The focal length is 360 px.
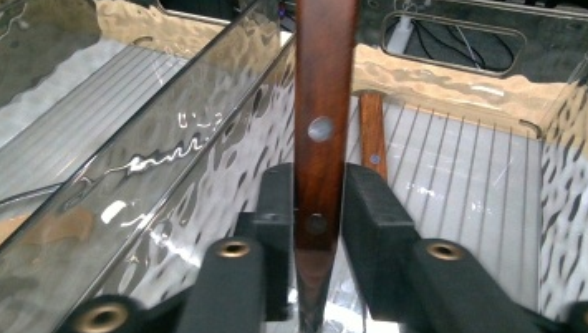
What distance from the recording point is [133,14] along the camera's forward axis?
30.8cm

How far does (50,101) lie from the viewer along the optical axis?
0.270 m

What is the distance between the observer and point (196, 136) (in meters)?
0.201

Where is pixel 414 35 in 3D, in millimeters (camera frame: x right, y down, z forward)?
(499, -542, 1504)

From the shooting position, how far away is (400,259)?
0.072 metres

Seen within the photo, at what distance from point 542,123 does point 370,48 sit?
12.3 centimetres

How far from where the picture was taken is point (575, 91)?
213 millimetres

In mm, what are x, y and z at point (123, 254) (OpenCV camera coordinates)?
(-56, 29, 116)

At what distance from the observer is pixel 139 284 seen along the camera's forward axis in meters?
0.127

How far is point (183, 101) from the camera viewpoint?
0.592ft

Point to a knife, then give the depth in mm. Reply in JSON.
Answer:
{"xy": [323, 98], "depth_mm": 80}

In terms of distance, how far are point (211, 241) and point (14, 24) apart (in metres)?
0.206

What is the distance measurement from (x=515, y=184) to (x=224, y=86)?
0.182 m

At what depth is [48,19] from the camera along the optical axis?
0.253m

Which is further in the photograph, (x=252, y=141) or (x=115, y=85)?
(x=115, y=85)

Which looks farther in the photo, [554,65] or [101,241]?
[554,65]

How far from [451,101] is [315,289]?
202mm

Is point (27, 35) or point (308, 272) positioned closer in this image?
point (308, 272)
